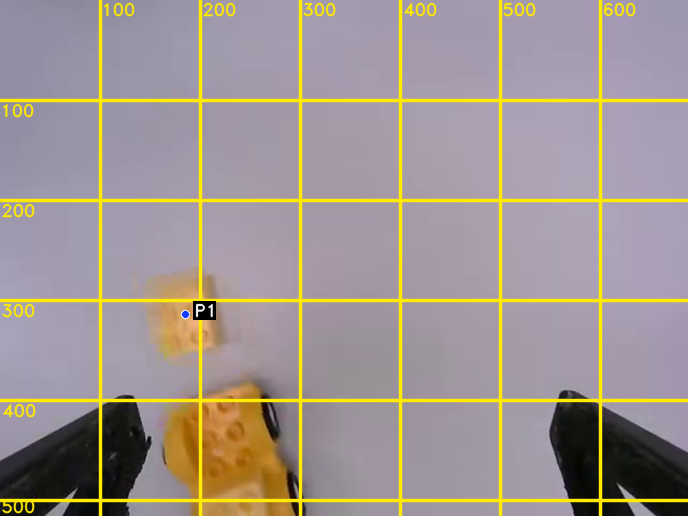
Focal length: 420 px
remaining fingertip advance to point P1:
134mm
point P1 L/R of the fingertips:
Left
